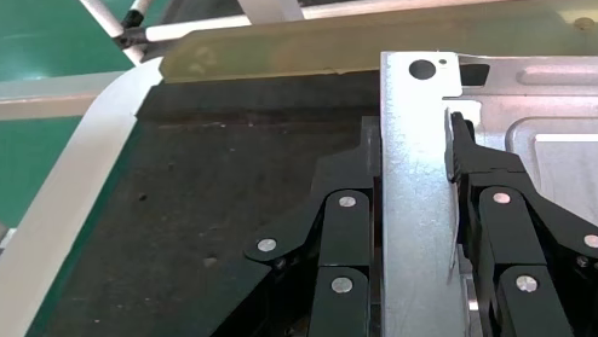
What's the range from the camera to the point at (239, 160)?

Approximately 252 millimeters.

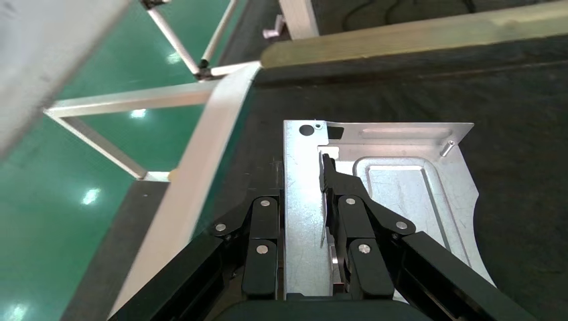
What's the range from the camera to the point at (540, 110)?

Approximately 191 millimeters.

